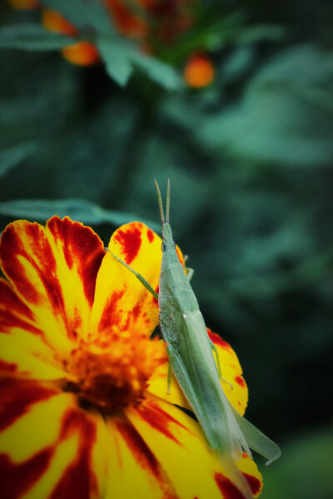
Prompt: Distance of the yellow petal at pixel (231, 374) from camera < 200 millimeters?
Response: Yes.

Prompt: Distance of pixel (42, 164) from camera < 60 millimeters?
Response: No.

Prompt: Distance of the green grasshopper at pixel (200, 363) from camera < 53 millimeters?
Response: No.

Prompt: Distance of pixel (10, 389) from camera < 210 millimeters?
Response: Yes.

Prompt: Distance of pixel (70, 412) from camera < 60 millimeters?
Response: No.

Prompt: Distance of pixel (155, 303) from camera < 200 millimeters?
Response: Yes.

